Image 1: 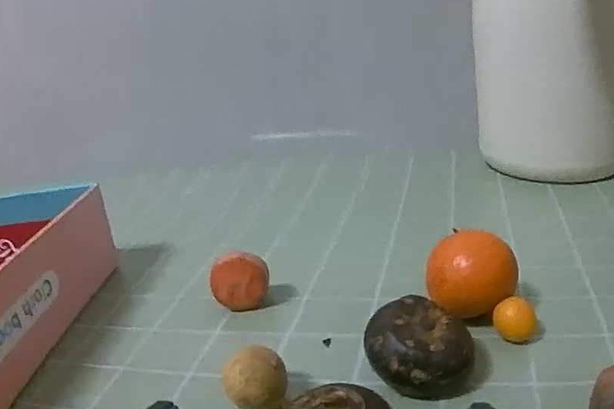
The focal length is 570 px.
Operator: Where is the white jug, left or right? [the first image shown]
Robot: Right
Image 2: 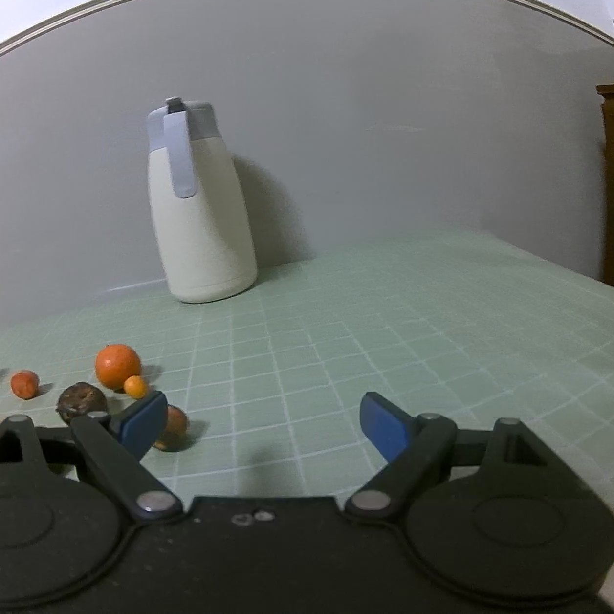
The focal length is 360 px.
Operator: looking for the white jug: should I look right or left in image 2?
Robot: Left
